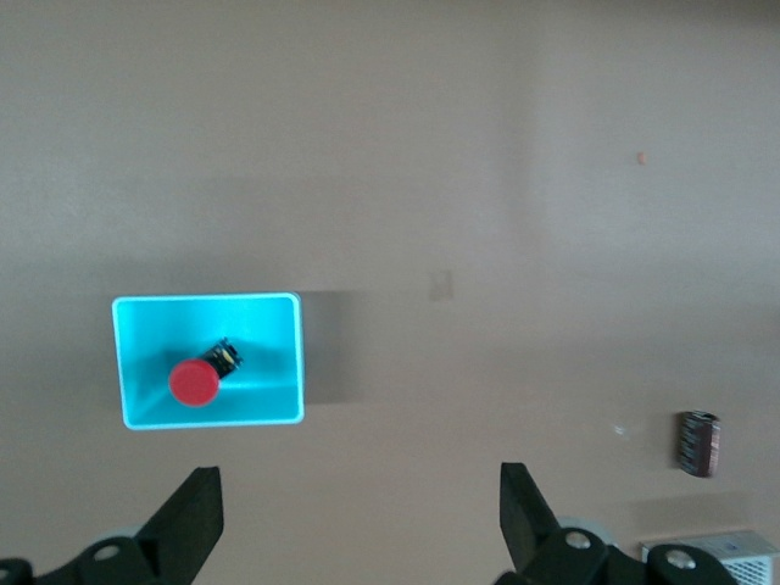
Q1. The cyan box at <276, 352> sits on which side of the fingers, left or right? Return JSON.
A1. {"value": "left"}

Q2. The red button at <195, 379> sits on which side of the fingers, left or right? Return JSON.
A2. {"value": "left"}

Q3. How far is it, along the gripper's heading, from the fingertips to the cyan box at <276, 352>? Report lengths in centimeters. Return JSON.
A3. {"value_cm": 28.6}

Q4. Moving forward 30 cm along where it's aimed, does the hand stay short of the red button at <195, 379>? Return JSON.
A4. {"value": false}

